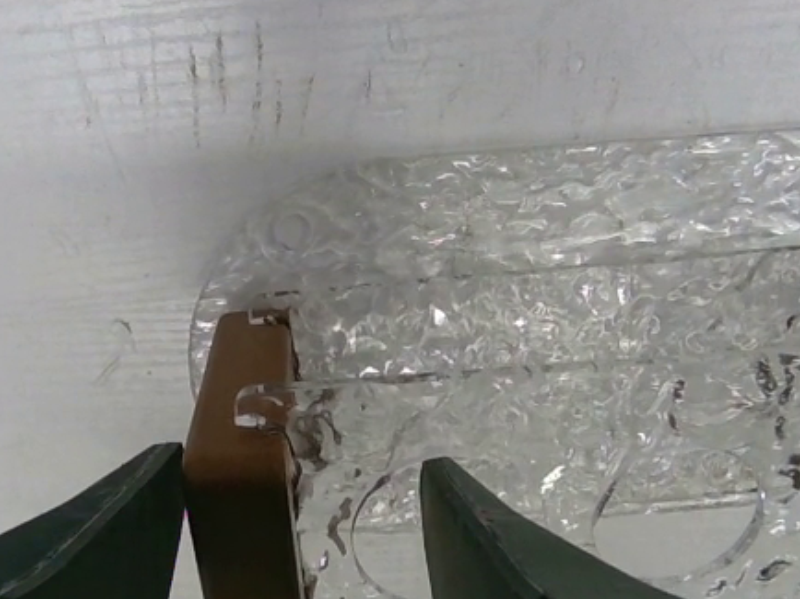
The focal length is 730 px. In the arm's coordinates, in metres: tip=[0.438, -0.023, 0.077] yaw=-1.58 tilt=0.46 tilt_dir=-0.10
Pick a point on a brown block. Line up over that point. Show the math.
Brown block: at (246, 522)
Going straight down, the gripper lands at: (299, 465)
Error right in the image ≈ -0.010 m
Error up in the image ≈ 0.000 m
Image right, in the arm's axes = (cos(yaw), sin(yaw)) = (cos(-1.58), sin(-1.58)) = (-0.009, -1.000)
Image up, in the arm's axes = (-sin(yaw), cos(yaw)) = (1.000, -0.009)
Move = error right × image right + error up × image up = -0.010 × (-0.009, -1.000) + 0.000 × (1.000, -0.009) = (0.000, 0.010) m
Goal = tip + move = (0.438, -0.023) + (0.000, 0.010) = (0.438, -0.013) m
Length of the move = √(0.000² + 0.010²) = 0.010 m
Lined up before the move (within 0.02 m)? 0.010 < 0.02, so yes
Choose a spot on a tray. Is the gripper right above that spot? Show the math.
Tray: at (568, 282)
Going straight down, the gripper lands at: (299, 465)
Error right in the image ≈ 0.074 m
Error up in the image ≈ 0.020 m
Image right, in the arm's axes = (cos(yaw), sin(yaw)) = (cos(-1.58), sin(-1.58)) = (-0.009, -1.000)
Image up, in the arm's axes = (-sin(yaw), cos(yaw)) = (1.000, -0.009)
Move = error right × image right + error up × image up = 0.074 × (-0.009, -1.000) + 0.020 × (1.000, -0.009) = (0.019, -0.074) m
Goal = tip + move = (0.438, -0.023) + (0.019, -0.074) = (0.457, -0.097) m
Length of the move = √(0.019² + (-0.074)²) = 0.076 m
Lined up (within 0.02 m)? 0.076 ≥ 0.02, so no
